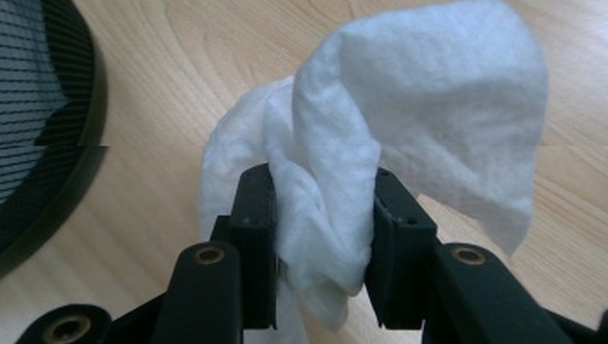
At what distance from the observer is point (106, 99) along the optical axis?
0.580ft

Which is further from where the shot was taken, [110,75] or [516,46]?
[110,75]

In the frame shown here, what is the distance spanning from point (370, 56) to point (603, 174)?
13.8cm

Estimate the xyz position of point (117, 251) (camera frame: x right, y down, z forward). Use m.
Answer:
(-0.079, 0.033, 0.154)

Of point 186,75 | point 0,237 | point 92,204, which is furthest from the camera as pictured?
point 186,75

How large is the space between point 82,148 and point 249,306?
0.404 ft

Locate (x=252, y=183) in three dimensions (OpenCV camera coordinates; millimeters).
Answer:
(-13, 3, 93)

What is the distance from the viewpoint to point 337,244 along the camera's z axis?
0.085m

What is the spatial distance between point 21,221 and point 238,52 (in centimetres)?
12.1

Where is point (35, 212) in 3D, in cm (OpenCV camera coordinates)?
(-10.8, 1.6, 14.4)

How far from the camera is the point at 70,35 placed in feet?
0.504

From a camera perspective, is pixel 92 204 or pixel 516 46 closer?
pixel 516 46

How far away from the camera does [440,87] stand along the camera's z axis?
0.089 m

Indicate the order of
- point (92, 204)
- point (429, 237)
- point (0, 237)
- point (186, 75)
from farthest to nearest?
point (186, 75) → point (92, 204) → point (0, 237) → point (429, 237)

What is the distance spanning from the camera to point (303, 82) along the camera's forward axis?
9.1 cm

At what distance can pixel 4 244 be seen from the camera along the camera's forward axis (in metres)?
0.140

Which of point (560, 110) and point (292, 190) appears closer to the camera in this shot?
point (292, 190)

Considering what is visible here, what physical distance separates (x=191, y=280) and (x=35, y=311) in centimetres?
13.0

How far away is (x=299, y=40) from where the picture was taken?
0.624 feet

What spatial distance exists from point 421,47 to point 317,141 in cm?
3.2

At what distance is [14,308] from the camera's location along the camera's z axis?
14.6 centimetres

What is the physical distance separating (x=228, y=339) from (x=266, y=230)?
0.087 feet

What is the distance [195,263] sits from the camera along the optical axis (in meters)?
0.066
